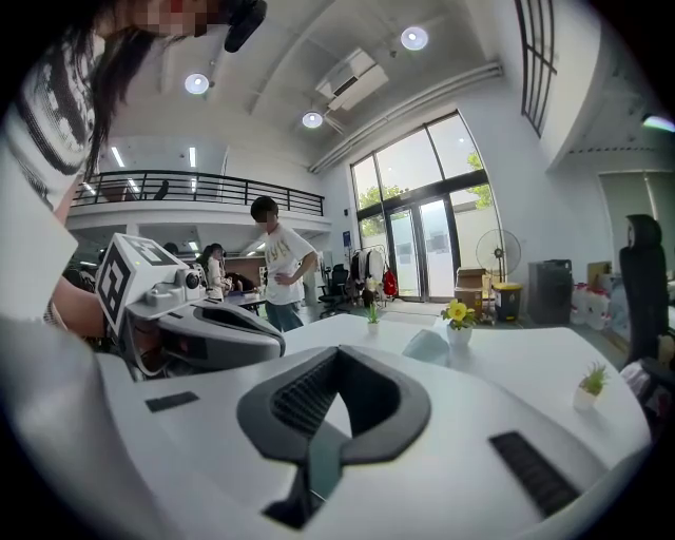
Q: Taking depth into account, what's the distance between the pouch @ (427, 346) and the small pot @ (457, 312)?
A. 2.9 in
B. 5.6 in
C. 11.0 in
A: B.
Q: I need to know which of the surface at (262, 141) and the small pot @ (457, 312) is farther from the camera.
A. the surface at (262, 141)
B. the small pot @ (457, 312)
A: A.
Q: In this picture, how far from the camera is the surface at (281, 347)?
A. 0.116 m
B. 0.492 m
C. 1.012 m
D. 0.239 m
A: A.
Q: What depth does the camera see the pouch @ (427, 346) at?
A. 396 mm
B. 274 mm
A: A.
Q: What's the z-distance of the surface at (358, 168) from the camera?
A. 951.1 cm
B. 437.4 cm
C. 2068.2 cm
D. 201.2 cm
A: B.
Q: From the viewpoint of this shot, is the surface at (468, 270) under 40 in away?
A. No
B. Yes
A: A.
